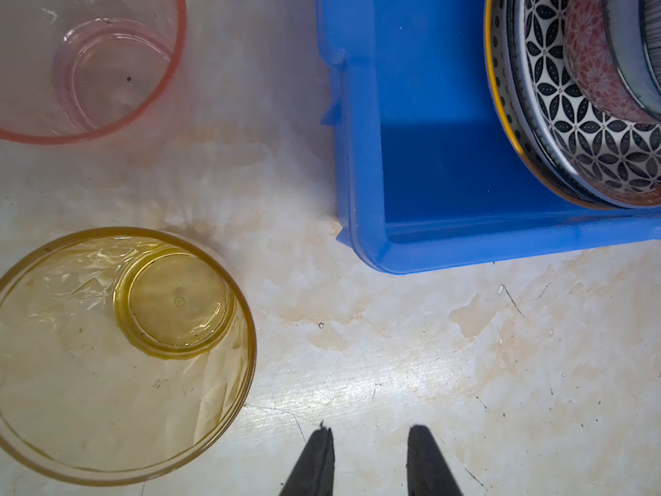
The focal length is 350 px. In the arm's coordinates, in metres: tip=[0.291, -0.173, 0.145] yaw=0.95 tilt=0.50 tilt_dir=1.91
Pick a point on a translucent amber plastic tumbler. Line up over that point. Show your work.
Translucent amber plastic tumbler: at (109, 354)
Going straight down, the gripper lands at: (300, 325)
Error right in the image ≈ -0.106 m
Error up in the image ≈ -0.007 m
Image right, in the arm's axes = (cos(yaw), sin(yaw)) = (cos(0.95), sin(0.95)) = (0.582, 0.813)
Image up, in the arm's axes = (-sin(yaw), cos(yaw)) = (-0.813, 0.582)
Move = error right × image right + error up × image up = -0.106 × (0.582, 0.813) + (-0.007) × (-0.813, 0.582) = (-0.056, -0.090) m
Target = tip + move = (0.291, -0.173) + (-0.056, -0.090) = (0.235, -0.263) m
Distance to move = √((-0.056)² + (-0.090)²) = 0.106 m
Lined up already (within 0.02 m)? 0.106 ≥ 0.02, so no
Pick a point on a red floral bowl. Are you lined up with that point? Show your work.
Red floral bowl: at (589, 61)
Going straight down, the gripper lands at: (300, 325)
Error right in the image ≈ 0.151 m
Error up in the image ≈ 0.143 m
Image right, in the arm's axes = (cos(yaw), sin(yaw)) = (cos(0.95), sin(0.95)) = (0.582, 0.813)
Image up, in the arm's axes = (-sin(yaw), cos(yaw)) = (-0.813, 0.582)
Move = error right × image right + error up × image up = 0.151 × (0.582, 0.813) + 0.143 × (-0.813, 0.582) = (-0.028, 0.206) m
Target = tip + move = (0.291, -0.173) + (-0.028, 0.206) = (0.263, 0.033) m
Distance to move = √((-0.028)² + 0.206²) = 0.208 m
Lined up (within 0.02 m)? 0.208 ≥ 0.02, so no
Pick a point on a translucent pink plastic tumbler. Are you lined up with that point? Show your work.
Translucent pink plastic tumbler: at (24, 46)
Going straight down, the gripper lands at: (300, 325)
Error right in the image ≈ -0.133 m
Error up in the image ≈ 0.143 m
Image right, in the arm's axes = (cos(yaw), sin(yaw)) = (cos(0.95), sin(0.95)) = (0.582, 0.813)
Image up, in the arm's axes = (-sin(yaw), cos(yaw)) = (-0.813, 0.582)
Move = error right × image right + error up × image up = -0.133 × (0.582, 0.813) + 0.143 × (-0.813, 0.582) = (-0.194, -0.025) m
Target = tip + move = (0.291, -0.173) + (-0.194, -0.025) = (0.097, -0.198) m
Distance to move = √((-0.194)² + (-0.025)²) = 0.196 m
Lined up (within 0.02 m)? 0.196 ≥ 0.02, so no
